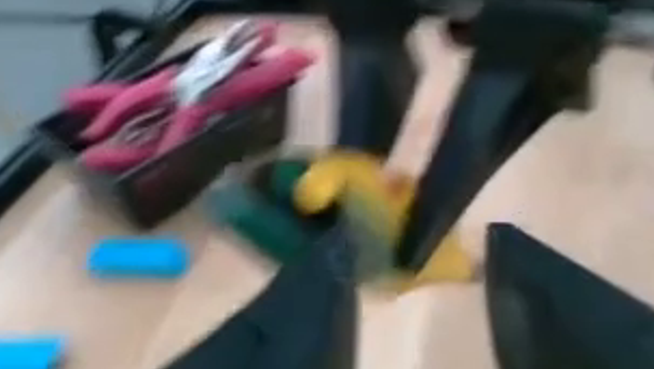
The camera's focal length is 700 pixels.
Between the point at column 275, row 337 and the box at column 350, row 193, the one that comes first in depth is the point at column 275, row 337.
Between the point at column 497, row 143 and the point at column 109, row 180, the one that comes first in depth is the point at column 497, row 143.
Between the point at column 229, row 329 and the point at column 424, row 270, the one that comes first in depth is the point at column 229, row 329.
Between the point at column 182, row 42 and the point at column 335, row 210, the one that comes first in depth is the point at column 335, row 210.
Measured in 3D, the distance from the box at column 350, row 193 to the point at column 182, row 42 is 20.5 inches.
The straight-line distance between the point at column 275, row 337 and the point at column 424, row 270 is 5.1 inches.
